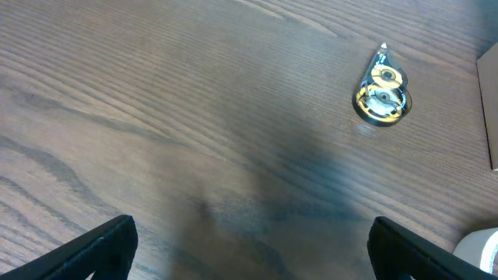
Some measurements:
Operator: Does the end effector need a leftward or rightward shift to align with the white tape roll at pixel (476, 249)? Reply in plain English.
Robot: To reach the white tape roll at pixel (476, 249), the hand has to go right.
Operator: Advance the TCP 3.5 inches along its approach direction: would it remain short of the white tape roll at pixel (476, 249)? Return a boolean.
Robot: False
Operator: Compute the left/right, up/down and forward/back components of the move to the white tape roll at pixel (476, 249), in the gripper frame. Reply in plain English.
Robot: Measured from the fingertips in gripper coordinates, the white tape roll at pixel (476, 249) lies 5.6 inches to the right, 2.3 inches down and 1.6 inches forward.
